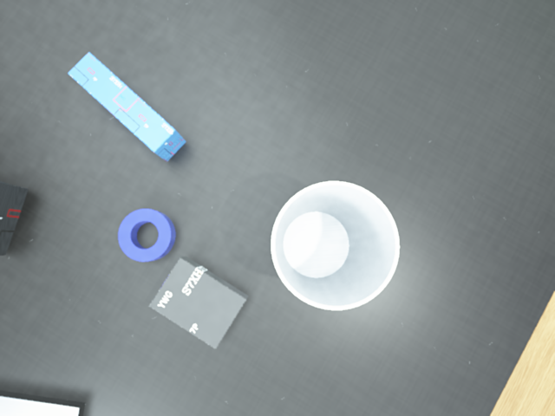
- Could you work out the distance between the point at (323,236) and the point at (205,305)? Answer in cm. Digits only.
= 15
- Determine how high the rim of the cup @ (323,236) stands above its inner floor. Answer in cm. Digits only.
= 15
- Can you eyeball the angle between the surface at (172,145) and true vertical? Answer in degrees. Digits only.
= 0
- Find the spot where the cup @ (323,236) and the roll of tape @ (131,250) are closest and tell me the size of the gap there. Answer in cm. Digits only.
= 12
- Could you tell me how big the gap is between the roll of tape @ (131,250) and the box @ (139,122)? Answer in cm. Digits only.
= 6
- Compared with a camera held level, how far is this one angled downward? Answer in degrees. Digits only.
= 84
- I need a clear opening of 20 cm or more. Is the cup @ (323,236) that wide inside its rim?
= no
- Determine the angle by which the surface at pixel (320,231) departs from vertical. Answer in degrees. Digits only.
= 90
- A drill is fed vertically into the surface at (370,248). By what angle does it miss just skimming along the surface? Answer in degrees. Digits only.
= 3
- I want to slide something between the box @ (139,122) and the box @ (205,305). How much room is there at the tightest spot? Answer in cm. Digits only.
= 12
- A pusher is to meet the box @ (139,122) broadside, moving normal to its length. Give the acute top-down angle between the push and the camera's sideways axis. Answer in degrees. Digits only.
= 47
